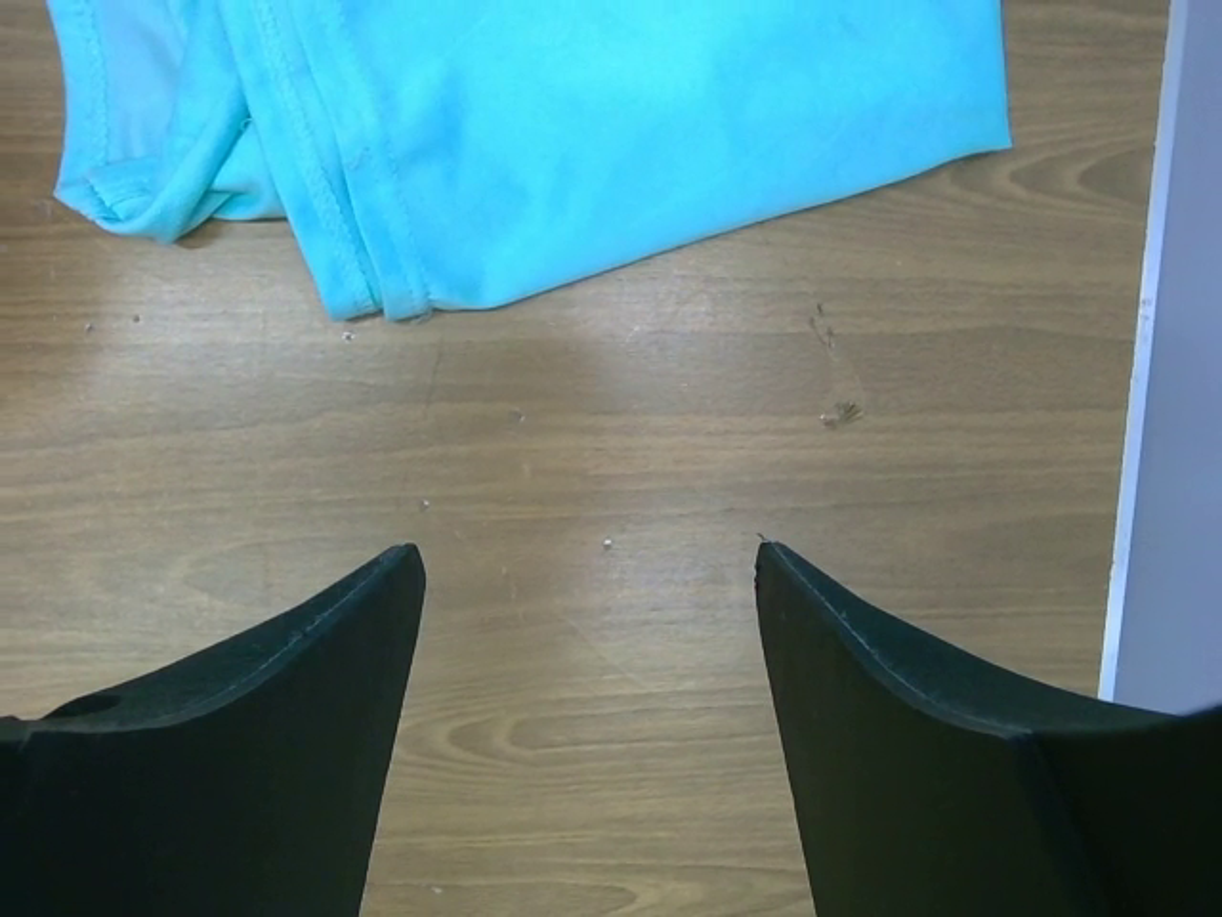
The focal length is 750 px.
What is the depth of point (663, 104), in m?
0.249
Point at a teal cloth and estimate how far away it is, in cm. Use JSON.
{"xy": [461, 153], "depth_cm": 25.0}
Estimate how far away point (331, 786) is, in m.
0.100
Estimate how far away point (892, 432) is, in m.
0.293
